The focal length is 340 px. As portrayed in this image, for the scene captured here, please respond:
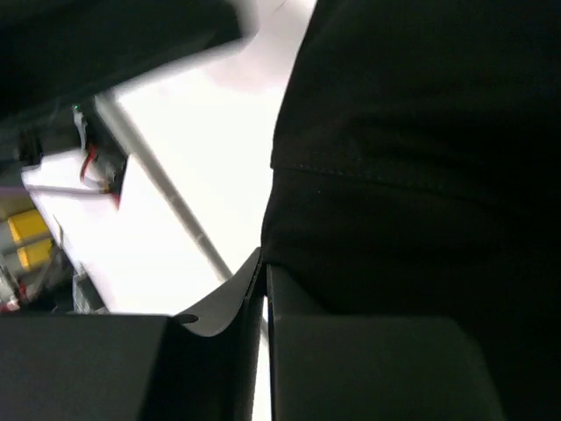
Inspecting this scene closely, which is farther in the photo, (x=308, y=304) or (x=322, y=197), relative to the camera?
(x=322, y=197)

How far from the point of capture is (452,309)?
0.436 ft

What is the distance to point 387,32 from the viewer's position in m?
0.129

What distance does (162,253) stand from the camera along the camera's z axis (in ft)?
1.359

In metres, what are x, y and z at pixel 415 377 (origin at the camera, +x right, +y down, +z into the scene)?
(0.012, 0.014, 0.030)

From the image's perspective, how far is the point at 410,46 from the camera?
0.416ft

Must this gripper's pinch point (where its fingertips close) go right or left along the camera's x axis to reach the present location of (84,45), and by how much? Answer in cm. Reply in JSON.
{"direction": "left", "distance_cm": 4.4}

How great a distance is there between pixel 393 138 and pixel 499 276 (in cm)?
6.7

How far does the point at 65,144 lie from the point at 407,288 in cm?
42.6

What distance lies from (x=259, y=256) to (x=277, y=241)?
0.40 inches

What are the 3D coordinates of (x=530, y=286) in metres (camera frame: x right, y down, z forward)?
(0.095, 0.027, 0.128)

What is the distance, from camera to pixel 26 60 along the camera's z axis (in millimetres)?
86

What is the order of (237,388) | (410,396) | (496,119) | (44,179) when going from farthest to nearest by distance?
(44,179) > (496,119) > (237,388) > (410,396)

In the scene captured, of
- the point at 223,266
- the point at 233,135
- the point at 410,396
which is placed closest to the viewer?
the point at 410,396

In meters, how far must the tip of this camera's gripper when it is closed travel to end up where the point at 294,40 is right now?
0.120

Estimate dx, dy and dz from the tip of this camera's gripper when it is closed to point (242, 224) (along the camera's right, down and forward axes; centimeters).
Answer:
(-2.6, -0.9, 13.7)

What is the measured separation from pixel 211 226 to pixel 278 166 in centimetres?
19.3

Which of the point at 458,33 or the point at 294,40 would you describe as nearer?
the point at 458,33

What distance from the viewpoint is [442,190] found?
0.415 feet

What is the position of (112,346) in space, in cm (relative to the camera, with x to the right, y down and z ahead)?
(-1.6, 1.2, 3.2)

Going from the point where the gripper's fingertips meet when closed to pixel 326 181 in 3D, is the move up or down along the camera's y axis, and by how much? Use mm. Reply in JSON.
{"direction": "up", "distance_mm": 30}

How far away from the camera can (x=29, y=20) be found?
0.269 ft

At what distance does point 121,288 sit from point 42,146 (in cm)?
30.7

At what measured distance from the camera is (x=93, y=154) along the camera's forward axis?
43.6 centimetres

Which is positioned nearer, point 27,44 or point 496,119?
point 27,44

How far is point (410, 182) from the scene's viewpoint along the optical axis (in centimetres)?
12.8
